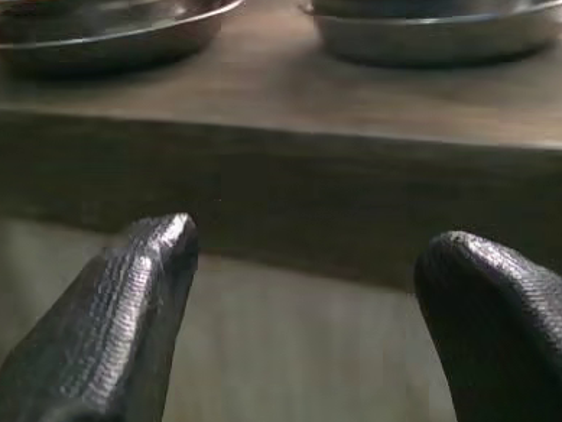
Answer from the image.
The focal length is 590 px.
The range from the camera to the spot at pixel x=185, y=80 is 0.332 m.
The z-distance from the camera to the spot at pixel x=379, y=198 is 0.248 m.
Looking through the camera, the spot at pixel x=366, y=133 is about 0.239 m away.
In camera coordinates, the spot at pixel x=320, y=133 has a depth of 0.245 m.
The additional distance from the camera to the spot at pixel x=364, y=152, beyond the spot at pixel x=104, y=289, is 0.170 m.
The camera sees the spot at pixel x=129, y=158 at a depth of 0.297 m.
